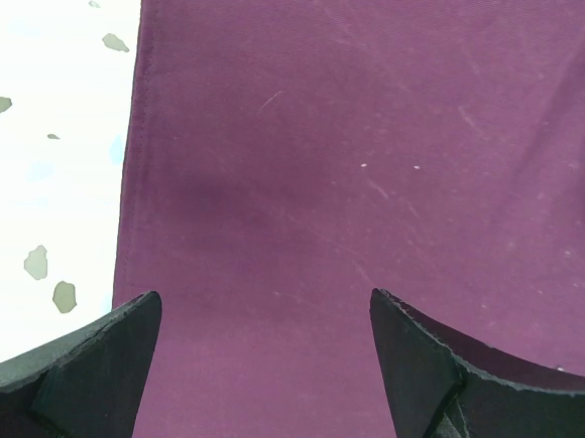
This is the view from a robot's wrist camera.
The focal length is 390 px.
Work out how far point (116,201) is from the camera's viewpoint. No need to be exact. 19 centimetres
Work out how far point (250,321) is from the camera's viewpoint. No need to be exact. 22 centimetres
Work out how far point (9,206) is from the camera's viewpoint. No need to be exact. 19 centimetres
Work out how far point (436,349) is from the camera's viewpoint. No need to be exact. 9 centimetres
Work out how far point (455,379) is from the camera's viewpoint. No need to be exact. 8 centimetres
